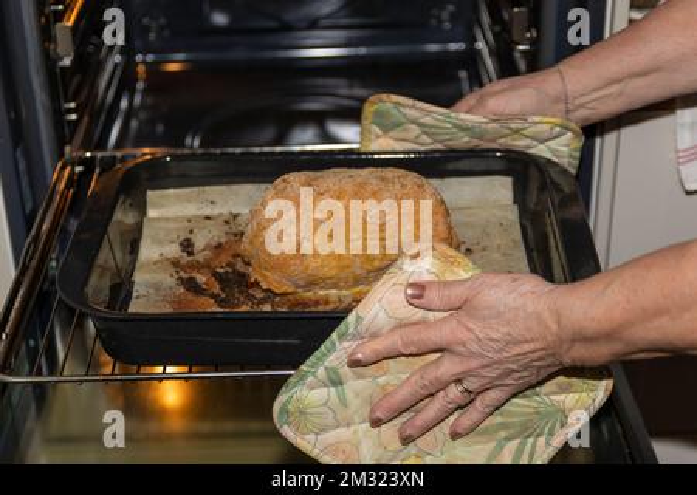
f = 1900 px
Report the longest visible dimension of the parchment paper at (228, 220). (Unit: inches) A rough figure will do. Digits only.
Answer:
13
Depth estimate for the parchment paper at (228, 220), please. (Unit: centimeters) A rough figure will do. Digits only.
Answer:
168
